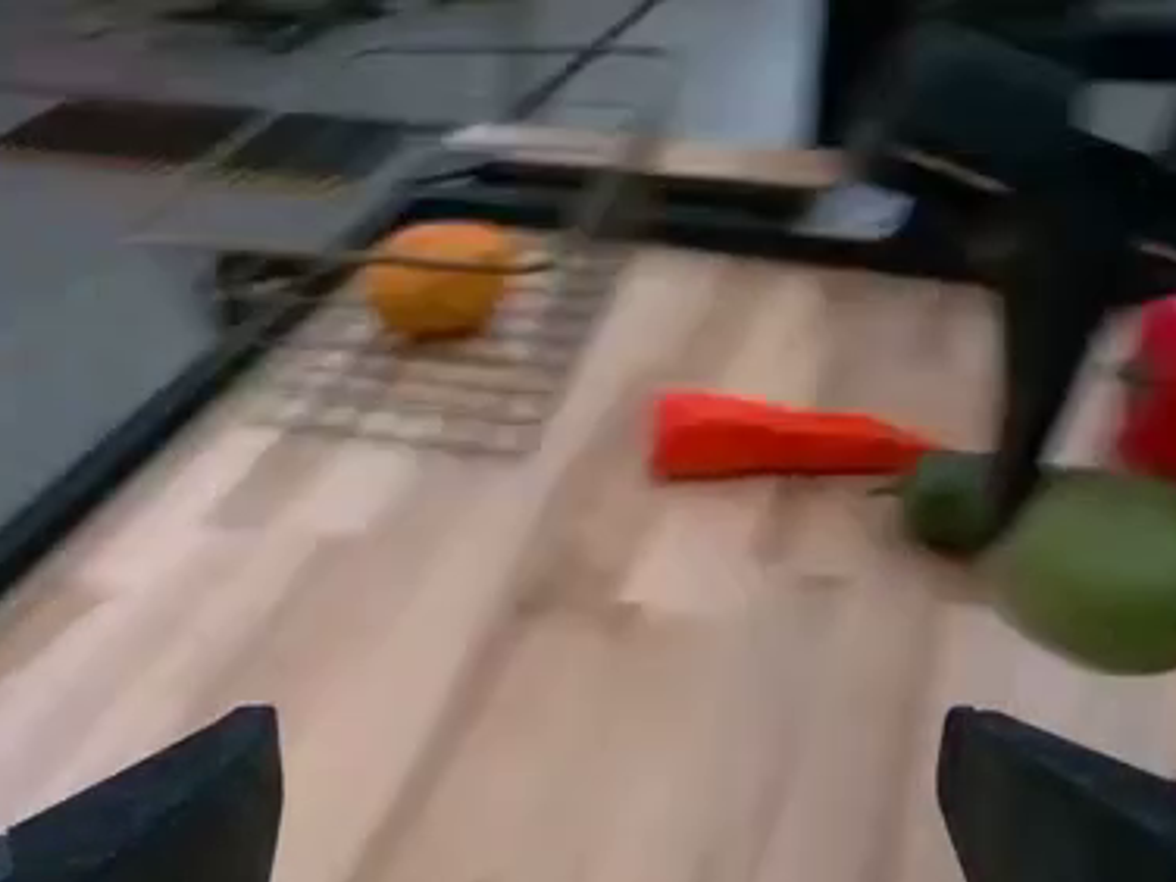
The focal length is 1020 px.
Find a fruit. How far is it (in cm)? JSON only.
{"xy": [1111, 564], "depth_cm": 22.5}
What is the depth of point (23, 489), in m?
1.96
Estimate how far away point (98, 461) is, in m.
0.53
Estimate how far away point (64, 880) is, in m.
0.07
